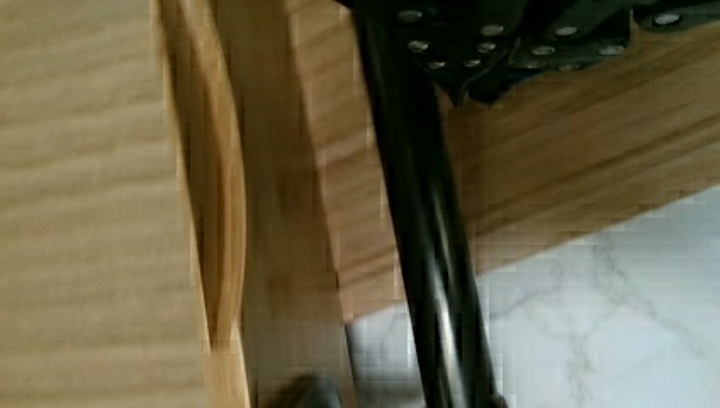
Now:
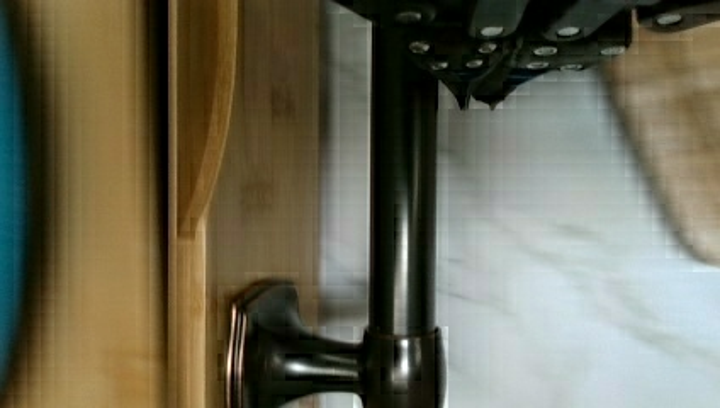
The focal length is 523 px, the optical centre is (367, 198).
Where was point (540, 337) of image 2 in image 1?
out of view
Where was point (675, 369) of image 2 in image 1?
out of view
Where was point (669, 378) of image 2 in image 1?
out of view
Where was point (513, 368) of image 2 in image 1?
out of view
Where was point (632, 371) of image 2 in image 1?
out of view
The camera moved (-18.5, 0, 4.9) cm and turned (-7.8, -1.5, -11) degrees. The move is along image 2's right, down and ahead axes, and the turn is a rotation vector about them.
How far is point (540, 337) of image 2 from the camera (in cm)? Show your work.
Match in image 1: out of view, so can't triangulate
Estimated depth ≈ 22.4 cm
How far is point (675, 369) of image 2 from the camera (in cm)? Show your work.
Match in image 1: out of view, so can't triangulate
Estimated depth ≈ 21.0 cm
